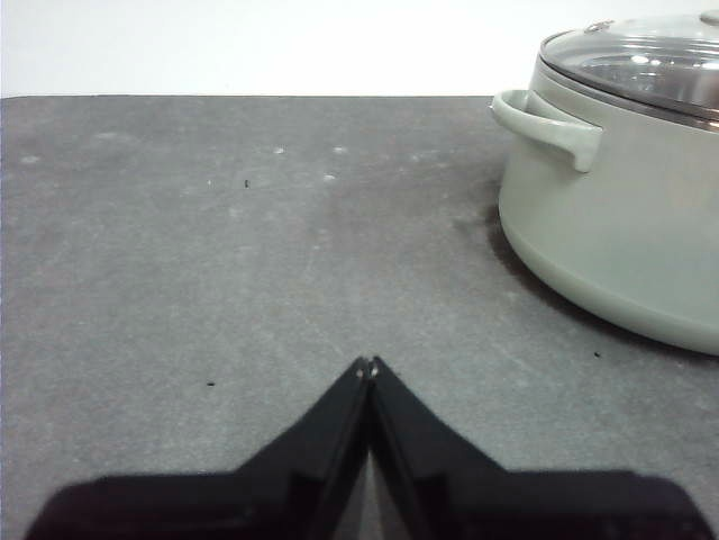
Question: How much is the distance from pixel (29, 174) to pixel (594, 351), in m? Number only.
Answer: 0.490

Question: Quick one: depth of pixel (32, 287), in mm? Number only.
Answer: 333

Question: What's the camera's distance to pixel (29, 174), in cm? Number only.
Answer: 46.6

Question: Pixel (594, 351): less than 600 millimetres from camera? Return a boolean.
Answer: true

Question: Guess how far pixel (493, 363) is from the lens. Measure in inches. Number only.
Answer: 11.5

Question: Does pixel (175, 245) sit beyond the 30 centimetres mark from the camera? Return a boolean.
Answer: true

